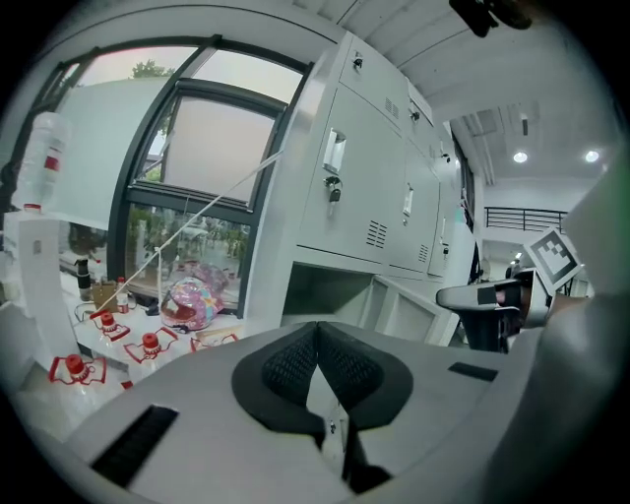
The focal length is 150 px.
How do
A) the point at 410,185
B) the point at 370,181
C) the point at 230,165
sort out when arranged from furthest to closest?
the point at 230,165 → the point at 410,185 → the point at 370,181

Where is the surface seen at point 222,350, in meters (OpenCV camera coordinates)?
(-0.049, 0.053, 0.062)

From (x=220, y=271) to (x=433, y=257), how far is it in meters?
1.326

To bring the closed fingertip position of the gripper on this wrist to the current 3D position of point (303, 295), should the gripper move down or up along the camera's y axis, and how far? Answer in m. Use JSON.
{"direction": "down", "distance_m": 0.175}

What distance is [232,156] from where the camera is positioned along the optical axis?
2.782 ft

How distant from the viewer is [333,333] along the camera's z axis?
3.51 inches

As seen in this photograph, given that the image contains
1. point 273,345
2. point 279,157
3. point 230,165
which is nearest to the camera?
point 273,345

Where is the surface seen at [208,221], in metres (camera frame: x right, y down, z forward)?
(-0.737, -0.197, 0.881)

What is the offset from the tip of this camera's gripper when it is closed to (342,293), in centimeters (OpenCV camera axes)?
(9.6, 11.9, 46.3)

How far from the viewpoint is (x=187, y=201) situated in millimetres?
717

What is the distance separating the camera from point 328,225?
31.3 cm

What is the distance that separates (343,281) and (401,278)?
0.719 ft

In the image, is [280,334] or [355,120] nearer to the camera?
[280,334]

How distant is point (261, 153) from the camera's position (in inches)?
36.30

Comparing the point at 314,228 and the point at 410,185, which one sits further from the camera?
the point at 410,185

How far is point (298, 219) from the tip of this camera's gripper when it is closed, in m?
0.211

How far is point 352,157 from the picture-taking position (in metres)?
0.320

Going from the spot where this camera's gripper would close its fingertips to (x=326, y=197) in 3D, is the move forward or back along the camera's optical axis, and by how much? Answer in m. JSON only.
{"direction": "forward", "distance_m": 0.192}

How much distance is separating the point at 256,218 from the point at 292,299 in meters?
0.583

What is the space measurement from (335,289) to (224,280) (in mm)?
870

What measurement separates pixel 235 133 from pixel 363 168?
1.060m

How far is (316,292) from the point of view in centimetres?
74.6

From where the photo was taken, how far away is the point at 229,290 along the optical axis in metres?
1.030

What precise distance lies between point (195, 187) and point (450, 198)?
5.112 feet

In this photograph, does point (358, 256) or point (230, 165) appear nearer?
point (358, 256)

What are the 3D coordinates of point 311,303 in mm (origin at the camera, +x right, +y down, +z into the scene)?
(-20, 243, 658)

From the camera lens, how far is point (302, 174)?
27.2cm
